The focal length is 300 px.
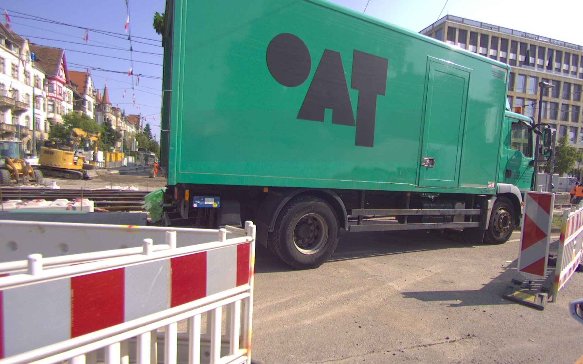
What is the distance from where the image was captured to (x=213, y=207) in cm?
401

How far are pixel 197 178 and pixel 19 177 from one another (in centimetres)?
2121

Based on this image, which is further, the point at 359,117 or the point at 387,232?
the point at 387,232

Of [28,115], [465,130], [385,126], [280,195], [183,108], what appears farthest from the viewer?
[28,115]

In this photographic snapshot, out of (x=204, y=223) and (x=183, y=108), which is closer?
(x=183, y=108)

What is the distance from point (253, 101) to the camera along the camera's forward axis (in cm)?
380

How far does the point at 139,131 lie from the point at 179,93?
63503 mm

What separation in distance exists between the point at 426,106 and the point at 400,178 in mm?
1282

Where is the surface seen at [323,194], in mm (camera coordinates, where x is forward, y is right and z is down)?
(4699, 469, 163)

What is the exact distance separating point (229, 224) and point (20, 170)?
22.0m

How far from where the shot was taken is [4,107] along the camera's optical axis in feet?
142

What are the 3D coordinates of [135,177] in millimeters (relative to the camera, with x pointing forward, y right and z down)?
(30801, -16284, -670)

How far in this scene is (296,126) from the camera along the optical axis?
4063mm

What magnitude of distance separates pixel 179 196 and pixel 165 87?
118 centimetres

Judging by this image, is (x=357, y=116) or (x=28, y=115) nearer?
(x=357, y=116)

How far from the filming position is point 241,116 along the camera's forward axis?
3690mm

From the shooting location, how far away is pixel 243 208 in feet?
15.7

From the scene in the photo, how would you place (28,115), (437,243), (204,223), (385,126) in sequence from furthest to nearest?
(28,115) → (437,243) → (385,126) → (204,223)

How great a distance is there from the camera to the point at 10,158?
1904 cm

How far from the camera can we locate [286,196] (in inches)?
166

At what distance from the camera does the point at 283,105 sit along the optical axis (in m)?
3.97

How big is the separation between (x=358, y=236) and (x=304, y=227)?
229 cm

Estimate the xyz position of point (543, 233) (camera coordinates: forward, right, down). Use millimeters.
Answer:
(3826, 3191, 605)
